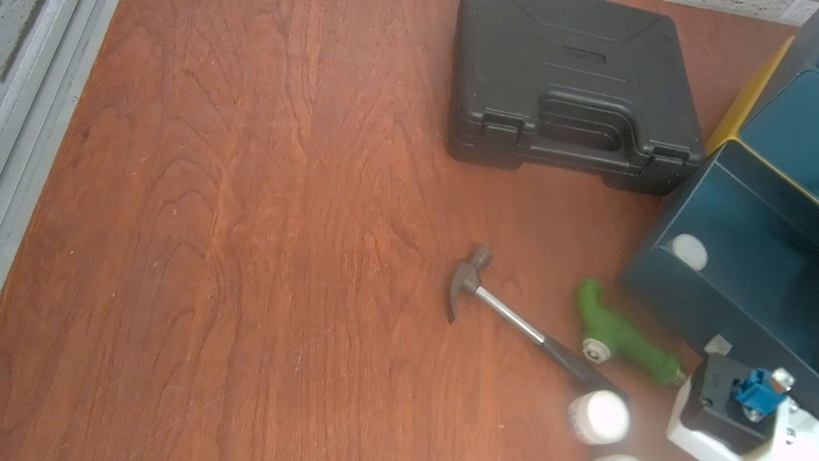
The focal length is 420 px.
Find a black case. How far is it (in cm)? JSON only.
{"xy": [571, 89], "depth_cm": 37.8}
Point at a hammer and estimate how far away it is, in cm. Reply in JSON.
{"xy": [466, 280], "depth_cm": 34.4}
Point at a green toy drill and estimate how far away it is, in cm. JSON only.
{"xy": [609, 335], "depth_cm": 34.8}
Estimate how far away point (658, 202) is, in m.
0.428
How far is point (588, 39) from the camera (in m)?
0.407
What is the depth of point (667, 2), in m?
0.574
